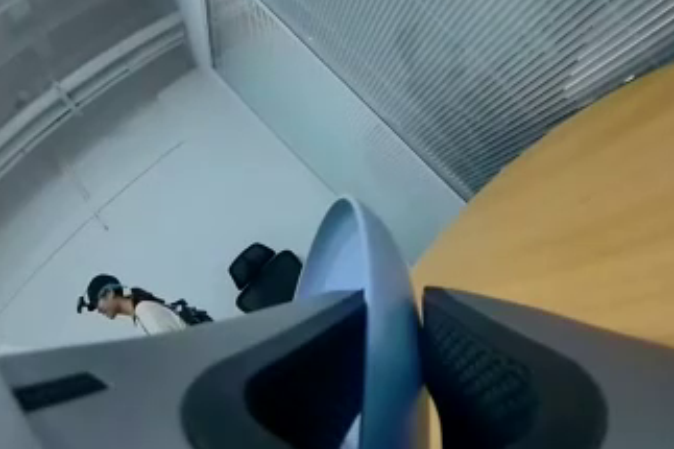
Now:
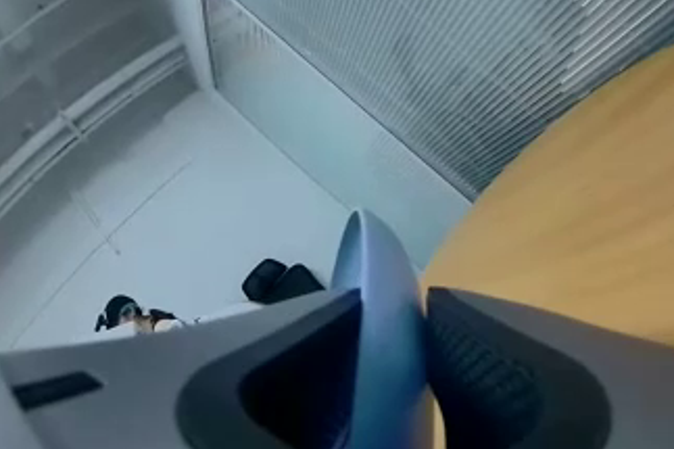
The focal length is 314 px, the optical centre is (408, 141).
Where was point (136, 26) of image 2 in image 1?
[137, 0]
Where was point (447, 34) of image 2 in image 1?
[452, 29]
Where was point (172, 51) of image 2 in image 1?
[171, 27]
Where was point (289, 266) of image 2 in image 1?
[277, 251]
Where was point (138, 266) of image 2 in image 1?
[125, 243]
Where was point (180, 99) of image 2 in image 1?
[176, 76]
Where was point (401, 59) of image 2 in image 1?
[404, 51]
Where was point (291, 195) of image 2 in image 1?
[283, 180]
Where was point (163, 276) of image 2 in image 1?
[150, 255]
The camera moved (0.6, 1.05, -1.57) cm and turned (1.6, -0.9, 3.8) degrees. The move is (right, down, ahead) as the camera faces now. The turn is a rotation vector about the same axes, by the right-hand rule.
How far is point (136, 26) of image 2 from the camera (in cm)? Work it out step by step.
In image 1: (137, 0)
Lens distortion: too large to triangulate
Depth by eye ≈ 222.1 cm
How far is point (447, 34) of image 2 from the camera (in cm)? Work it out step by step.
In image 1: (452, 29)
Lens distortion: small
Corrected for the turn = (452, 29) rotated by (-1.6, 0.9, -3.8) degrees = (449, 36)
Shift in x = 449 − 447 = 2 px, too small to triangulate
Depth by eye ≈ 90.5 cm
